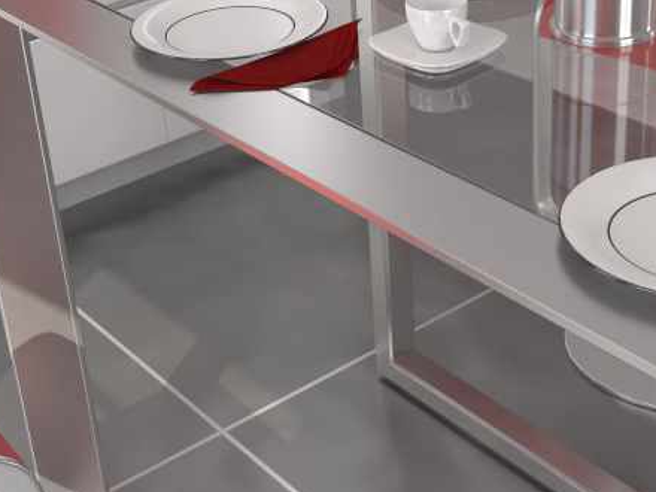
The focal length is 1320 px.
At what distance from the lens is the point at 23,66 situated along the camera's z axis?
1.77 meters

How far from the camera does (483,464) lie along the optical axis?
232 cm

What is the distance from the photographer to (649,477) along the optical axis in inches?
89.2

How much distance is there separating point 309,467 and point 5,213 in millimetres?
763

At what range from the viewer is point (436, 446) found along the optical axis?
7.76 feet

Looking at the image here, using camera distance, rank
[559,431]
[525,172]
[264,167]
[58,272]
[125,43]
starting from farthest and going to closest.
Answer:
[264,167] > [559,431] > [58,272] > [125,43] > [525,172]

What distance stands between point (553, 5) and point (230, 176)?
1914 mm

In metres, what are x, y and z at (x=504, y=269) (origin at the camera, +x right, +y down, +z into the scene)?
(0.13, 0.02, 0.99)

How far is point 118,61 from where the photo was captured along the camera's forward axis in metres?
1.38

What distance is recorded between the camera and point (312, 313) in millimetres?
2742

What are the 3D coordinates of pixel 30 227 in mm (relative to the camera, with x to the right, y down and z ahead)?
(-430, -27, 1895)

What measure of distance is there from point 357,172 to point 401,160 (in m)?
0.04

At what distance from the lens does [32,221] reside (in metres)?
1.89

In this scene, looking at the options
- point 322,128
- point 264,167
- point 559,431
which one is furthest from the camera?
point 264,167

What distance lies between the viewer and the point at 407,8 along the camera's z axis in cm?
131

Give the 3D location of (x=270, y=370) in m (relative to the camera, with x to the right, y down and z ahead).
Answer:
(-0.11, 0.24, 2.58)

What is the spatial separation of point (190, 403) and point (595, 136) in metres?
1.49

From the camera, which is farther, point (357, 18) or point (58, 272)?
point (58, 272)

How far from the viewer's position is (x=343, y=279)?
2.85 m

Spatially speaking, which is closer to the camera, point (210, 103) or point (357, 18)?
point (210, 103)

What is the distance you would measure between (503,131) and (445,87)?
112mm

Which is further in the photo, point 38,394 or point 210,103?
point 38,394

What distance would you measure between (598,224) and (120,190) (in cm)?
235
